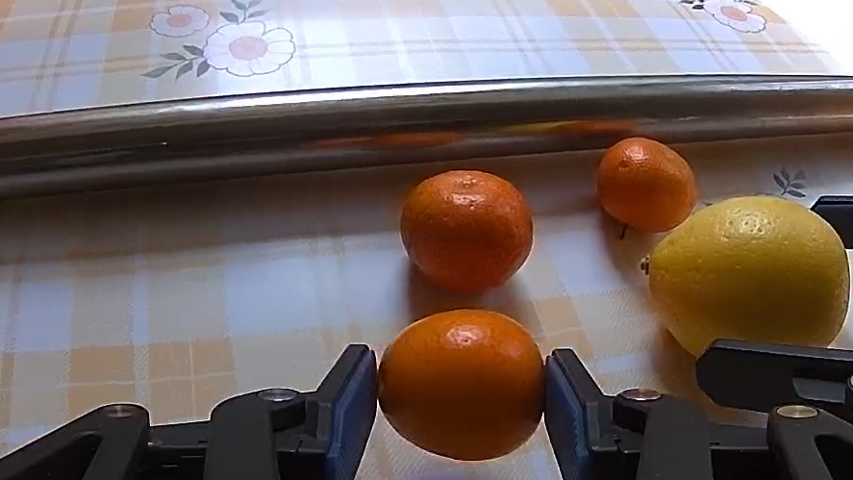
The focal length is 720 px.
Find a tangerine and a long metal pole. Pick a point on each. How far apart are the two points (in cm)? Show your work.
Tangerine: at (461, 382), depth ≈ 14.0 cm
Long metal pole: at (312, 130), depth ≈ 23.0 cm
Offset across the image ≈ 7.5 cm
Depth offset = 23.0 − 14.0 = 9.0 cm
Total distance = √(offset across the image² + depth offset²) = √(7.5² + 9.0²) = 11.7 cm
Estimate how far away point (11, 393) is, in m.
0.168
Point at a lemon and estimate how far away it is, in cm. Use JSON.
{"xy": [749, 269], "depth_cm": 18.7}
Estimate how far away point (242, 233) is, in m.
0.222
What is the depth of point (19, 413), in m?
0.165
